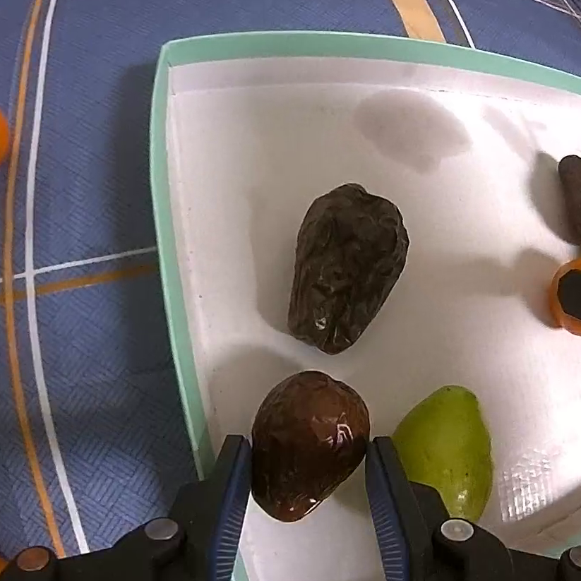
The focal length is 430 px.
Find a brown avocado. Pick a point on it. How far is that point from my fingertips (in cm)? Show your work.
Where the fingertips would meet: pixel (301, 445), depth ≈ 13.1 cm
Brown avocado: pixel (310, 443), depth ≈ 11.0 cm
Forward = object depth - fingertip depth = 11.0 - 13.1 = -2.1 cm
Right of the fingertips ≈ 0.2 cm
Down from the fingertips ≈ -0.6 cm
Straight-line distance = √(forward² + right² + down²) = √((-2.1)² + 0.2² + (-0.6)²) = 2.2 cm
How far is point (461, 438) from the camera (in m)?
0.122
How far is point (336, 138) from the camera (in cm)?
17.3
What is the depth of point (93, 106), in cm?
15.4
